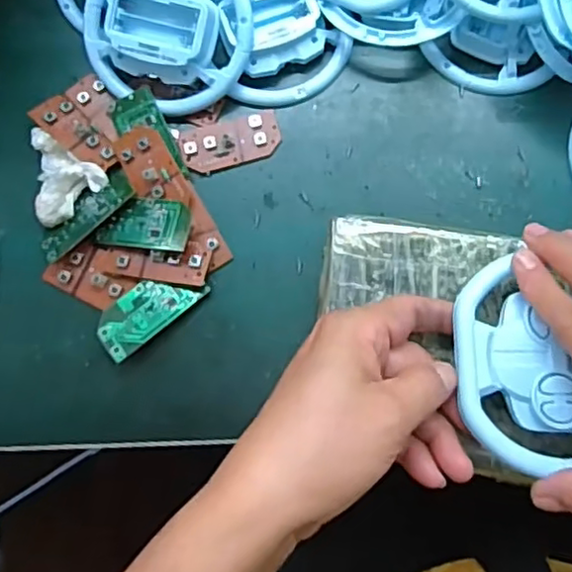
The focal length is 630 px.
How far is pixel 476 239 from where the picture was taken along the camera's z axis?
34.6cm

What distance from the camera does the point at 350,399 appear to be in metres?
0.268

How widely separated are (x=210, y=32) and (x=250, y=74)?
0.121 feet

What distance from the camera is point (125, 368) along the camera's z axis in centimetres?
37.9

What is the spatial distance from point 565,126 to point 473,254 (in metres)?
0.109

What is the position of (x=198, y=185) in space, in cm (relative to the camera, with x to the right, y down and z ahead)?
(-5.2, -6.3, 38.5)

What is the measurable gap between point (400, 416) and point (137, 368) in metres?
0.167

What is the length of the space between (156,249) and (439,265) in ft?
0.521

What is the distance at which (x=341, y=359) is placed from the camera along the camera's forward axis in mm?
277

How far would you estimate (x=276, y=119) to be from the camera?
384 millimetres

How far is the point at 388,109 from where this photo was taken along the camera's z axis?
380 mm

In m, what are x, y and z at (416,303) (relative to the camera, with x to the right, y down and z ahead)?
(0.064, 0.006, 0.312)

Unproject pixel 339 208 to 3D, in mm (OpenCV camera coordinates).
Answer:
(33, -48, 377)

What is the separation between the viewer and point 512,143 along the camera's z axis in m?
0.371

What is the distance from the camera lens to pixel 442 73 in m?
0.377

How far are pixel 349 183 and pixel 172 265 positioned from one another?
0.113 m

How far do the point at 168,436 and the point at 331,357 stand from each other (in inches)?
5.30

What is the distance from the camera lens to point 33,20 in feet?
1.346
